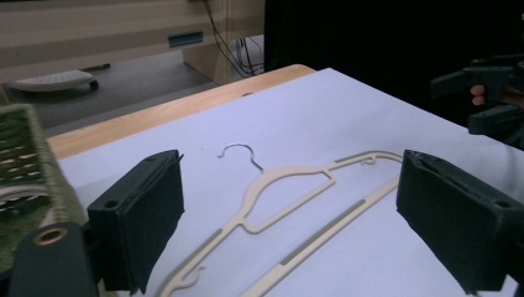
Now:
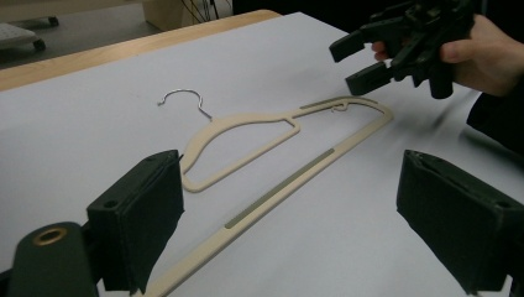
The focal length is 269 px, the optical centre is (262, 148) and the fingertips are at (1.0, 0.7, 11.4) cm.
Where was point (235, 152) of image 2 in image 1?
[283, 200]
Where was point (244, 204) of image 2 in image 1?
[294, 245]
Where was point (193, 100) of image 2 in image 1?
[247, 154]
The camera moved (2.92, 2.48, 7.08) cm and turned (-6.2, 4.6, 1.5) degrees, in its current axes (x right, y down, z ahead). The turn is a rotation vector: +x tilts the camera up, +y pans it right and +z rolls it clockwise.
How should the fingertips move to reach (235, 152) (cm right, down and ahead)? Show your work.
Match in image 1: (283, 200)
Lens distortion: small
Corrected for the turn = (283, 200) rotated by (6.2, -4.6, -1.5) degrees = (262, 170)
Disparity in x = 262 - 235 = 27 px
Pixels from centre = 262 - 262 = 0 px
Depth = (focal length * move right - pixels from centre * move ahead) / disparity = (269 * 2.92 - 0 * 7.08) / 27 = (785.48 - 0) / 27 = 785.48 / 27 = 29.1 cm
Right of the camera = (x - centre x) * depth / focal length = (235 - 262) * 29.1 / 269 = -2.9 cm
Down from the camera = (y - centre y) * depth / focal length = (152 - 148) * 29.1 / 269 = 0.4 cm
Offset = (right, down, depth) - fingertips = (-2.9, 0.4, 29.1) - (1.0, 0.7, 11.4) = (-3.9, -0.3, 17.7) cm
Between the fingers? no
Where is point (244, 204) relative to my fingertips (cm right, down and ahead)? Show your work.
Match in image 1: (294, 245)
Lens distortion: small
Corrected for the turn = (294, 245) rotated by (6.2, -4.6, -1.5) degrees = (274, 212)
Disparity in x = 274 - 244 = 30 px
Pixels from centre = 274 - 262 = 12 px
Depth = (focal length * move right - pixels from centre * move ahead) / disparity = (269 * 2.92 - 12 * 7.08) / 30 = (785.48 - 84.96) / 30 = 700.52 / 30 = 23.4 cm
Right of the camera = (x - centre x) * depth / focal length = (244 - 262) * 23.4 / 269 = -1.6 cm
Down from the camera = (y - centre y) * depth / focal length = (204 - 148) * 23.4 / 269 = 4.9 cm
Offset = (right, down, depth) - fingertips = (-1.6, 4.9, 23.4) - (1.0, 0.7, 11.4) = (-2.6, 4.2, 12.0) cm
Between the fingers? no
